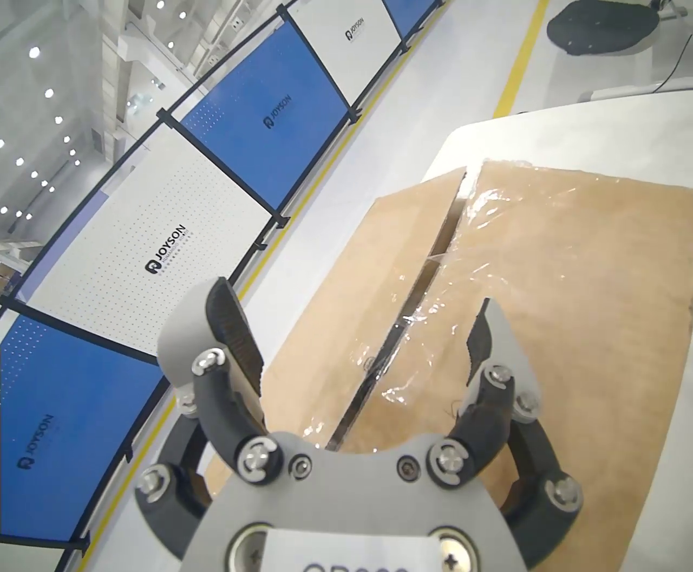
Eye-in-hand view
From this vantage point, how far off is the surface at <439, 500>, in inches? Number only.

2.1

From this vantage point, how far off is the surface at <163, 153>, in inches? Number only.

66.8

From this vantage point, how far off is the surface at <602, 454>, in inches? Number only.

3.7

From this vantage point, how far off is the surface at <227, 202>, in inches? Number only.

80.4

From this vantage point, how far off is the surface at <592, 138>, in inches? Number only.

13.8

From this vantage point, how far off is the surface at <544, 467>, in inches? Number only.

2.7

